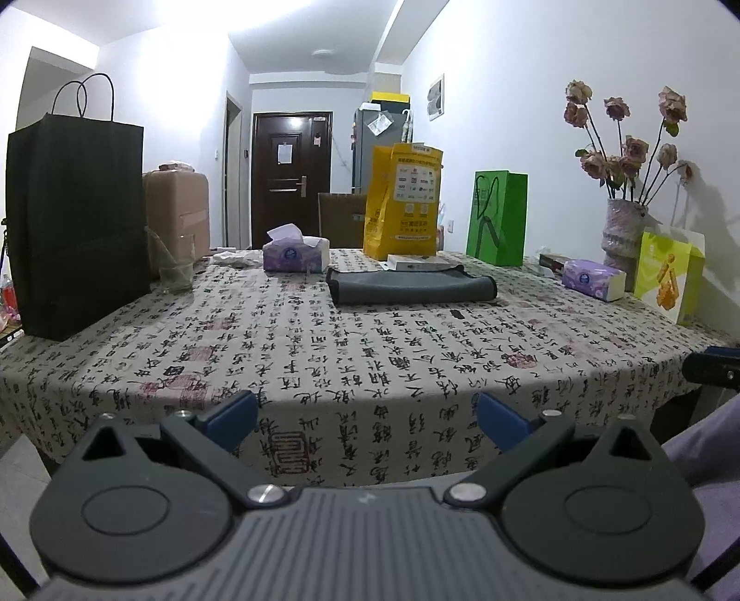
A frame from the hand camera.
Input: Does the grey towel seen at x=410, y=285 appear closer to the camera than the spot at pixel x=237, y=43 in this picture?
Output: yes
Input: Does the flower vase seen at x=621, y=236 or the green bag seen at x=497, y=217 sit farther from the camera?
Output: The green bag is further.
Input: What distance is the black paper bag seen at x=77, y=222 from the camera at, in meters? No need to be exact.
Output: Close to 0.35 meters.
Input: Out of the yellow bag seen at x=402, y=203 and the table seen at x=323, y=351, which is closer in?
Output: I'd say the table.
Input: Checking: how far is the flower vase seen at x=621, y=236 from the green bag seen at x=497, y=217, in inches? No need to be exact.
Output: Around 14 inches, point to point.
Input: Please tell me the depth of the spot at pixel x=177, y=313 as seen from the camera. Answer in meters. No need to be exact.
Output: About 0.47 meters from the camera.
